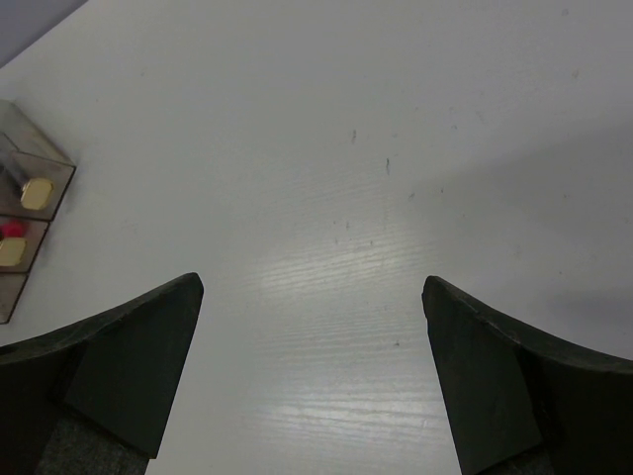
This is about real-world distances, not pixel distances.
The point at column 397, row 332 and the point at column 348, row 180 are 11.3 cm apart.
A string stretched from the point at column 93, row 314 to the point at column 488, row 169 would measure 41.8 cm.
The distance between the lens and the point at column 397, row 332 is 26.0 cm.
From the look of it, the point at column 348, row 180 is 28.9 cm from the camera.
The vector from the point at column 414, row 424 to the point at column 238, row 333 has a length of 15.4 cm.
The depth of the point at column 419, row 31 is 27.4 cm.
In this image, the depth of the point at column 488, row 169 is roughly 24.3 cm.
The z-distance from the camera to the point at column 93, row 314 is 42.2 cm.
